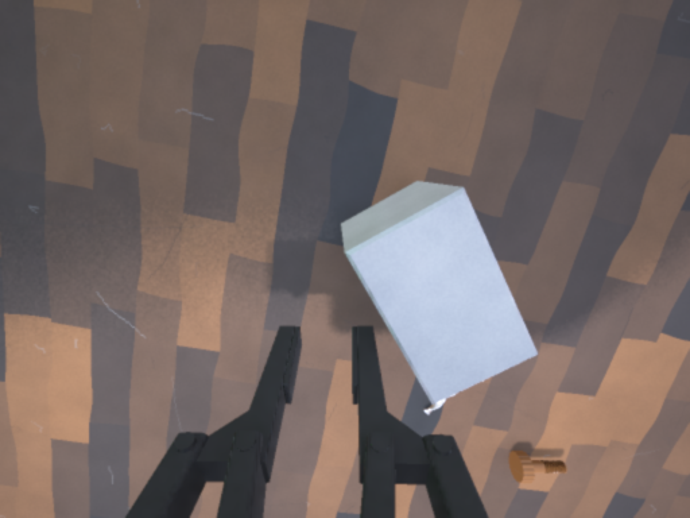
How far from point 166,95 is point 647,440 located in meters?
0.29

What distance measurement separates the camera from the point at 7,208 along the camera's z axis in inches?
5.37

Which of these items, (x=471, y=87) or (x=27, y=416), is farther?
(x=27, y=416)

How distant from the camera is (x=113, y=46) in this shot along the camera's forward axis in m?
0.12

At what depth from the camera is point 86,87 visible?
0.12 meters

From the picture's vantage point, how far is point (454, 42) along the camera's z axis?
12.5 cm

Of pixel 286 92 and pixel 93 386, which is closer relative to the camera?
pixel 286 92

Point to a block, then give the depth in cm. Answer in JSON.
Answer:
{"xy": [437, 288], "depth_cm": 9.4}

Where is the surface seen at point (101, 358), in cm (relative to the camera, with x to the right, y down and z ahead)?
(-11.6, 4.7, 15.6)

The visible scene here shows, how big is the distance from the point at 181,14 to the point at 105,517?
9.88 inches

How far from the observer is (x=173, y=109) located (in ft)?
0.42

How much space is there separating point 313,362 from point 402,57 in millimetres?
137

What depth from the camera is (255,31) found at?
122 mm

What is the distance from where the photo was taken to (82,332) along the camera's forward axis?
152 millimetres

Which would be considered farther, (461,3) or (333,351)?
(333,351)

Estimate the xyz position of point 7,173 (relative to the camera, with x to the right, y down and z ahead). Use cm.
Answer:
(-13.7, -3.5, 13.3)

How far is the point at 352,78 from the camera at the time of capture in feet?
0.42

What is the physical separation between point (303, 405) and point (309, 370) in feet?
0.07

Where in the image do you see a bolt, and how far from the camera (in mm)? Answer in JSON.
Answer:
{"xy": [530, 467], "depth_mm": 166}
